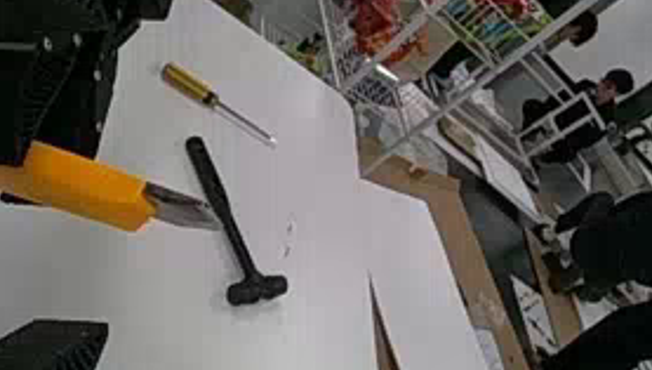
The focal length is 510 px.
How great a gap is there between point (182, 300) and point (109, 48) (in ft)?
0.939

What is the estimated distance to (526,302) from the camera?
286.7cm

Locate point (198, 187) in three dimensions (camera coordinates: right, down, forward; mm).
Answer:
(-144, 3, 571)

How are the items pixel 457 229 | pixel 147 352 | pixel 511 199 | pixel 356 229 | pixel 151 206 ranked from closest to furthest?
pixel 151 206
pixel 147 352
pixel 356 229
pixel 457 229
pixel 511 199

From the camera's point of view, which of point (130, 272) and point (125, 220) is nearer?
point (125, 220)

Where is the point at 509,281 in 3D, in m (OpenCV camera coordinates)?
(1.004, 0.530, 2.886)

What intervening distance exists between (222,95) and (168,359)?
15.17 inches

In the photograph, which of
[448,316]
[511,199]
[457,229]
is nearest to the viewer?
[448,316]

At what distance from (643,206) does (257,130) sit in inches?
117.23

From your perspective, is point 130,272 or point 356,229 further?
point 356,229

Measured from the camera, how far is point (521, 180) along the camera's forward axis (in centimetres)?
393.4

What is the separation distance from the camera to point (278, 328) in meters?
0.538

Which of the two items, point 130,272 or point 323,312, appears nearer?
point 130,272

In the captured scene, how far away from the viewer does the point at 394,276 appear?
2.045 meters

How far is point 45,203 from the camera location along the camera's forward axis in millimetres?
187

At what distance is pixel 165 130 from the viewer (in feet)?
1.911

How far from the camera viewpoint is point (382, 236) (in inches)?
84.59

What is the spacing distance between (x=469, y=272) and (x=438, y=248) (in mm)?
217

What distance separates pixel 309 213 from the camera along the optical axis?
68.8 centimetres

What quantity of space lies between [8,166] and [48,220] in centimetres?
27.4

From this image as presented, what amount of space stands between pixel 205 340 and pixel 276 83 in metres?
0.468

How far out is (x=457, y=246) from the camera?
2584 millimetres

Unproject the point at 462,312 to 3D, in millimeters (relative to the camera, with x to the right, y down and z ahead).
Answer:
(585, 548, 2257)
